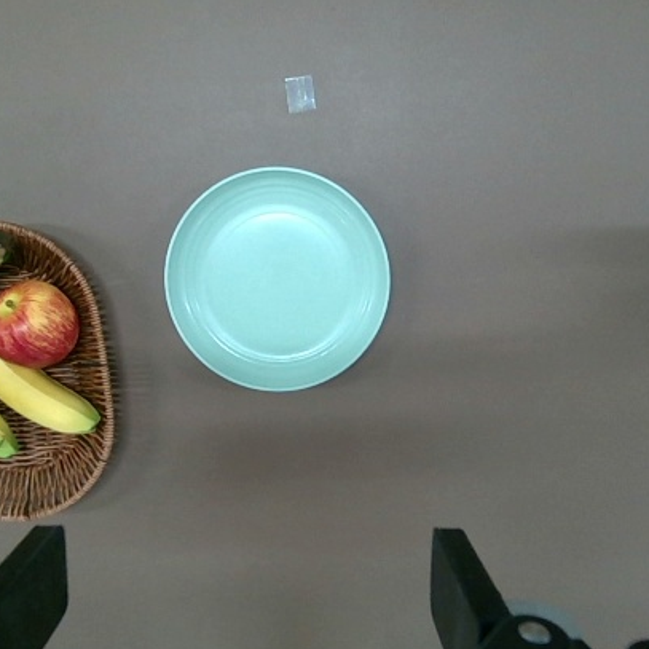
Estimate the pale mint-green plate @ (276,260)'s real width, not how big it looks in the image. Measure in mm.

198 millimetres

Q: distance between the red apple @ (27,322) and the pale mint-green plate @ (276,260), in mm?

220 millimetres

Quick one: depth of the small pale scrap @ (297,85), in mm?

543 millimetres

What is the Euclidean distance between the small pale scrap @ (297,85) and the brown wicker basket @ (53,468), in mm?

423 millimetres

